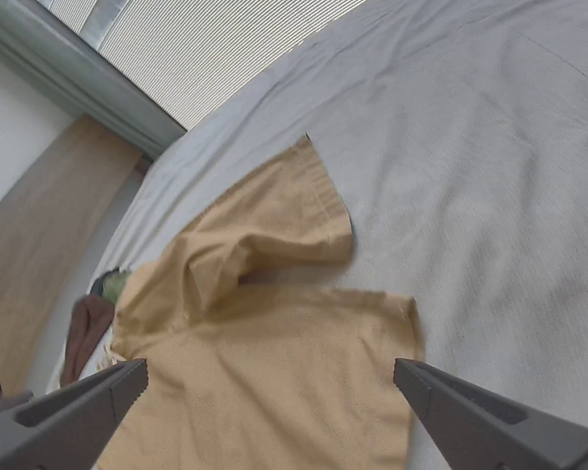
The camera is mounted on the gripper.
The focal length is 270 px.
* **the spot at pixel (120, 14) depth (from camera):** 31.4in
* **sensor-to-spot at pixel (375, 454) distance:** 5.1in
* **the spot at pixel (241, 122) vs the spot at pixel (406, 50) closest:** the spot at pixel (406, 50)
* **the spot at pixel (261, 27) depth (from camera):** 35.9in
